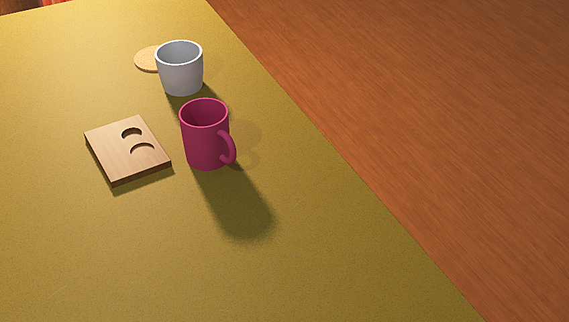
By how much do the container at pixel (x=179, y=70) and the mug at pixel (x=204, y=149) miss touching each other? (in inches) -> 4.8
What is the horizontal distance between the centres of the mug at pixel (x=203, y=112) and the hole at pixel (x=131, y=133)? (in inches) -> 5.1
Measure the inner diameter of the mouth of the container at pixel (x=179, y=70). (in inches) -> 2.8
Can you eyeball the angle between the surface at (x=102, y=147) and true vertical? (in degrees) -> 90
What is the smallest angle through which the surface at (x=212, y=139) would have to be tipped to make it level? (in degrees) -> 89
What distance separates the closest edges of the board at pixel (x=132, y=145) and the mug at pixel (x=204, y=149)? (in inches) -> 0.9
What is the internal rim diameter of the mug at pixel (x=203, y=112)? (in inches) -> 2.6
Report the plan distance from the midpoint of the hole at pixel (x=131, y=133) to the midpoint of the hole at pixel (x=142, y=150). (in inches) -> 1.8
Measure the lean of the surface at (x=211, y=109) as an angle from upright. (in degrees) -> 0
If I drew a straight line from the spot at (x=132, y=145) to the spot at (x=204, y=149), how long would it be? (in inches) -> 5.1
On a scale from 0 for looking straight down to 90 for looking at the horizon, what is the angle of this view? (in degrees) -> 48
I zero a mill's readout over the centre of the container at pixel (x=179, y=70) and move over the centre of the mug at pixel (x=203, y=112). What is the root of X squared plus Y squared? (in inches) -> 7.8
